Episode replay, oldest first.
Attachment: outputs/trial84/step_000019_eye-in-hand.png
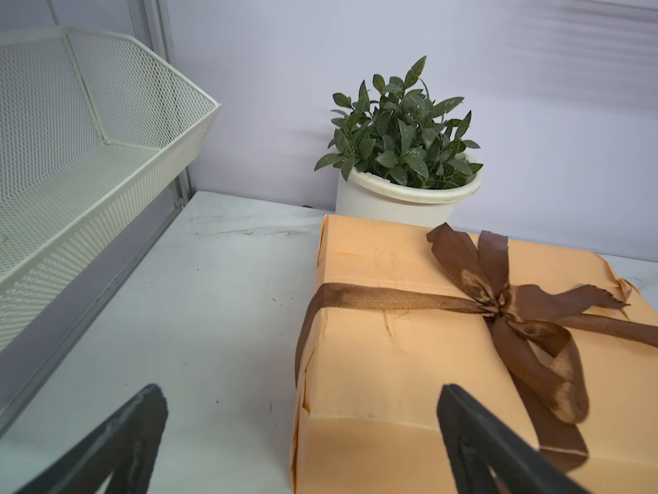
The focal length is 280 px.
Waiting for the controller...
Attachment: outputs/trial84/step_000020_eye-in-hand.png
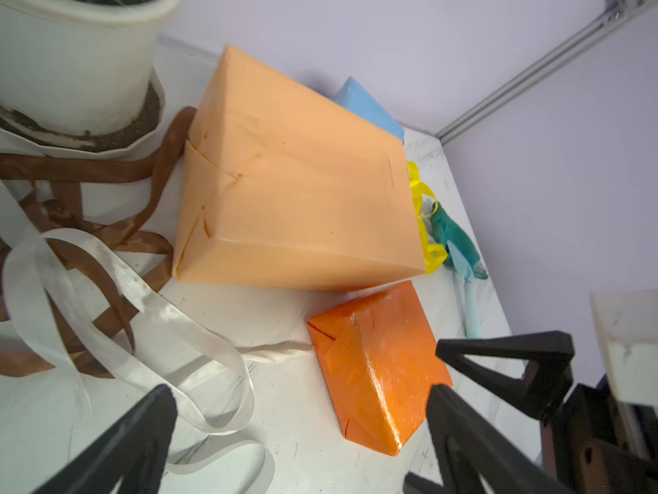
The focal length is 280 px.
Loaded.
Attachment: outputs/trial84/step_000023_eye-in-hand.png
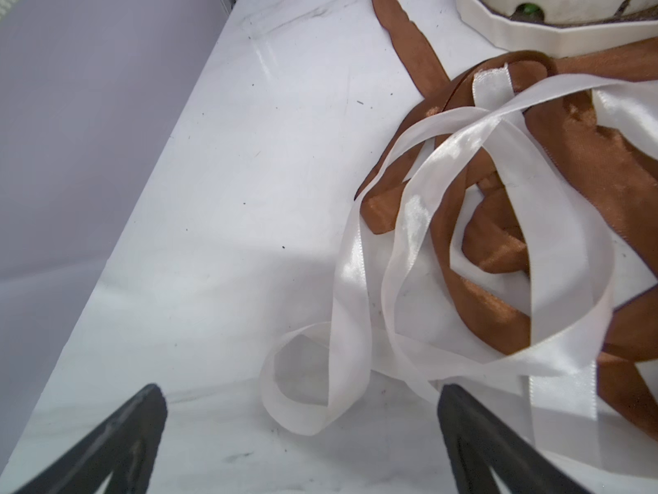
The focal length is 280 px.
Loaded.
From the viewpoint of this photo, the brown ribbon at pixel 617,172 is 5 inches away.
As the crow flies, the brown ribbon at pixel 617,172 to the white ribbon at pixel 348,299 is 5 inches.
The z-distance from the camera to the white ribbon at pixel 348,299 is 6 inches.
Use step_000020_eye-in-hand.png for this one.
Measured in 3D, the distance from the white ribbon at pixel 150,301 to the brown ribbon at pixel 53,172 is 5 inches.
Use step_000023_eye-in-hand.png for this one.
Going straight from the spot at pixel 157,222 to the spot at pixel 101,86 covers 5 inches.
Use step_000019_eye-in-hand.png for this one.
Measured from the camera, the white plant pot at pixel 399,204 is 11 inches away.
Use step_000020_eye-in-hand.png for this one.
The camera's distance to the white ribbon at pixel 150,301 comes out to 10 inches.
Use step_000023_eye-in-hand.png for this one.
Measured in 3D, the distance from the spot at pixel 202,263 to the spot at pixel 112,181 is 5 inches.
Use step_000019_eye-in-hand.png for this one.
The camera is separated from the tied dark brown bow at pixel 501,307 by 7 inches.
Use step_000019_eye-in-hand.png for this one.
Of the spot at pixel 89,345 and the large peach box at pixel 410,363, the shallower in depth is the large peach box at pixel 410,363.
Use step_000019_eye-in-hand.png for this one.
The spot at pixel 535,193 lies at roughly 19 inches from the camera.
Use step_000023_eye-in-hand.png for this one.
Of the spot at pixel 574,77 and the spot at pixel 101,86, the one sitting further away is the spot at pixel 101,86.
